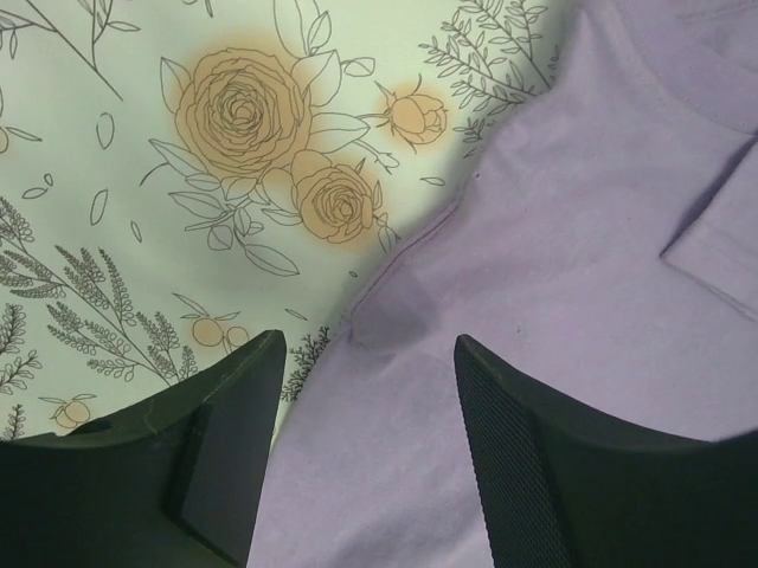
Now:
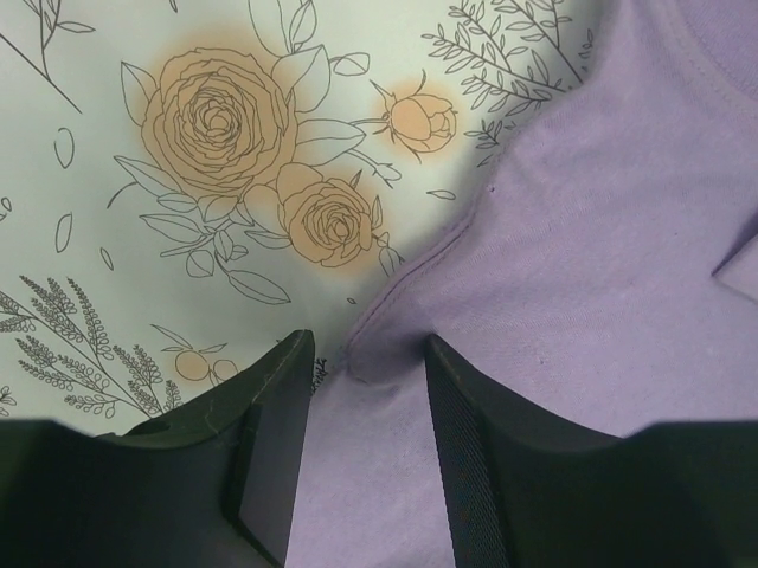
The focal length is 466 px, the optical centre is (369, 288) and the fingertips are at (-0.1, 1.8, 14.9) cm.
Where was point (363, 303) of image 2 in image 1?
[364, 276]
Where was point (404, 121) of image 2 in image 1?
[402, 116]
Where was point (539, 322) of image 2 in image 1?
[517, 294]
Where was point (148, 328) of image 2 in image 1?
[169, 296]
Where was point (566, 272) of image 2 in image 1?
[539, 251]
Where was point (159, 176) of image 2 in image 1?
[188, 158]
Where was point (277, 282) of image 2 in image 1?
[288, 255]
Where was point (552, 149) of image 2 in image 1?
[527, 142]
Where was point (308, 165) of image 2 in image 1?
[319, 152]
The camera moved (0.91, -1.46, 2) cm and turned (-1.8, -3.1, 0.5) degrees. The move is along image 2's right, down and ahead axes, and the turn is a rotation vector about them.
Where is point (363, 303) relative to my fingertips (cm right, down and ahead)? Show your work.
Match in image 1: (364, 276)
Lens distortion: small
With the camera's turn undone = (364, 276) rotated by (1.8, 3.1, -0.5) degrees = (389, 261)
Disparity in y = 261 - 303 = -42 px
Pixels from centre = 261 - 288 = -27 px
Depth = (focal length · move down - pixels from centre · move ahead) / disparity = (466 · (-1.46) - (-27) · 2) / (-42) = (-680.36 - (-54)) / (-42) = -626.36 / (-42) = 14.9 cm
Right of the camera = (x - centre x) · depth / focal length = (363 - 369) · 14.9 / 466 = -0.2 cm
Down from the camera = (y - centre y) · depth / focal length = (303 - 288) · 14.9 / 466 = 0.5 cm
Offset = (right, down, depth) - fingertips = (-0.2, 0.5, 14.9) - (-0.1, 1.8, 14.9) = (-0.1, -1.3, 0.0) cm
Between the fingers? maybe
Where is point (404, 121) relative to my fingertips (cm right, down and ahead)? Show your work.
Match in image 1: (402, 116)
Lens distortion: small
With the camera's turn undone = (402, 116) rotated by (1.8, 3.1, -0.5) degrees = (426, 98)
Disparity in y = 98 - 121 = -23 px
Pixels from centre = 98 - 288 = -190 px
Depth = (focal length · move down - pixels from centre · move ahead) / disparity = (466 · (-1.46) - (-190) · 2) / (-23) = (-680.36 - (-380)) / (-23) = -300.36 / (-23) = 13.1 cm
Right of the camera = (x - centre x) · depth / focal length = (404 - 369) · 13.1 / 466 = 1.0 cm
Down from the camera = (y - centre y) · depth / focal length = (121 - 288) · 13.1 / 466 = -4.7 cm
Offset = (right, down, depth) - fingertips = (1.0, -4.7, 13.1) - (-0.1, 1.8, 14.9) = (1.1, -6.5, -1.8) cm
Between the fingers? no
